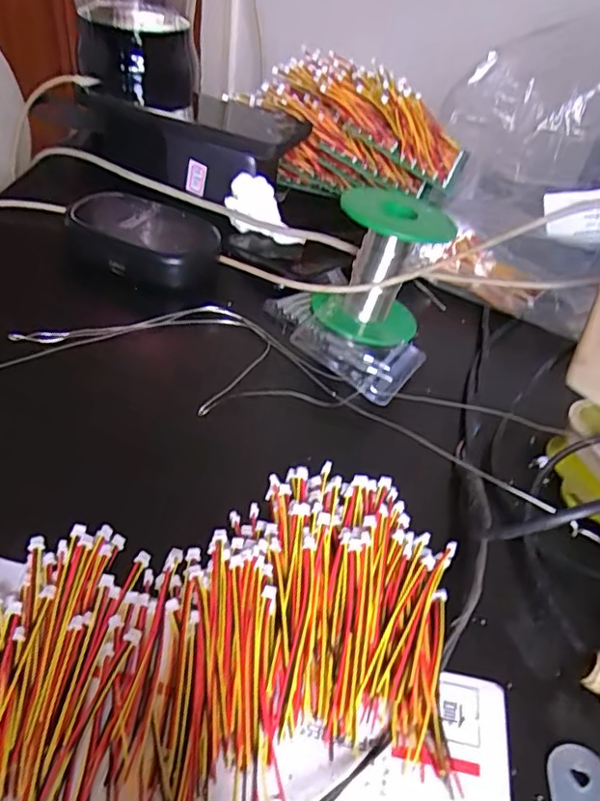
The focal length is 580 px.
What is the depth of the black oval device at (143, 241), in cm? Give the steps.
Endpoints: (65, 217), (218, 260)
Physical size ~ 10.5 cm
Size in the image = sqrt((218 - 65)**2 + (260 - 217)**2) = 159 px
Depth = focal length * physical size / size in the image = 580 * 10.5 / 159 = 38.3 cm
